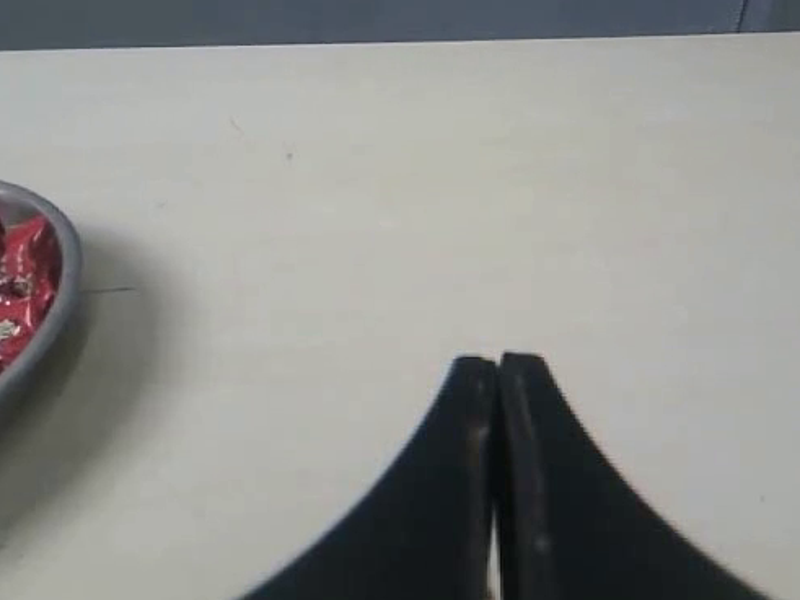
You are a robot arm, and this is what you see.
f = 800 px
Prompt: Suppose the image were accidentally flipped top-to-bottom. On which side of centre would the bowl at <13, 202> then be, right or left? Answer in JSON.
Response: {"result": "left"}

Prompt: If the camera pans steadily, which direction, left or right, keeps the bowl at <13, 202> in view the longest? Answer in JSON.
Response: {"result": "left"}

